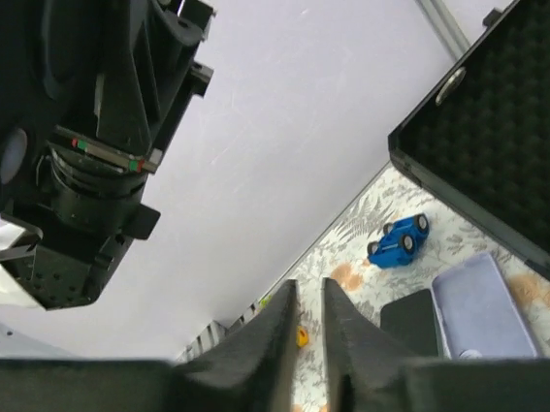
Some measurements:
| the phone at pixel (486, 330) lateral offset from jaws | Right by 6.6 in |
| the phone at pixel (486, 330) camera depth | 15.8 in |
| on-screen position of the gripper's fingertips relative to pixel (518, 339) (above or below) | Above |
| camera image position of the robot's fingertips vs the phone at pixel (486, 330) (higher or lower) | Higher |
